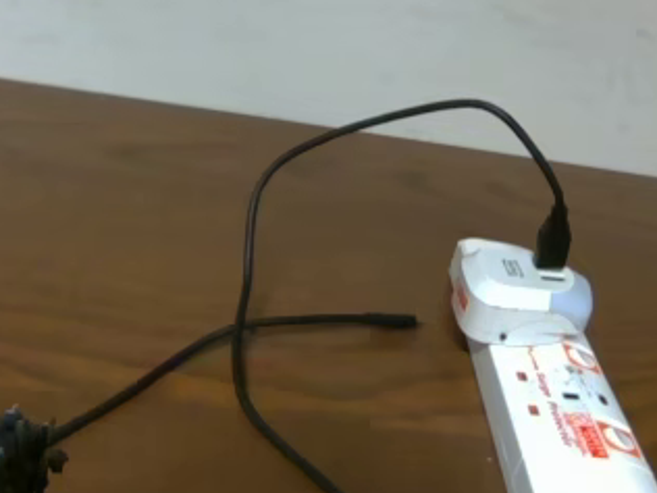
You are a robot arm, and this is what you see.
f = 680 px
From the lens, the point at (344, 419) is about 13 inches away.
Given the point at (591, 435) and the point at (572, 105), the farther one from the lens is the point at (572, 105).
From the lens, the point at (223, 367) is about 14 inches away.
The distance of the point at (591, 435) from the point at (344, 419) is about 4 inches.
